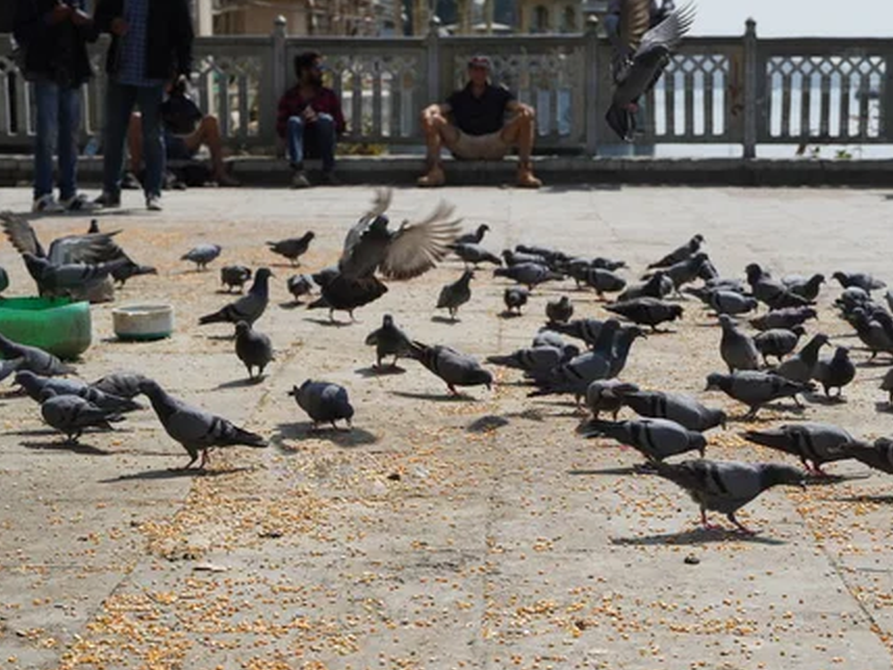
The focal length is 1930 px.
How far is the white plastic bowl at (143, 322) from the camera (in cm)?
1041.4
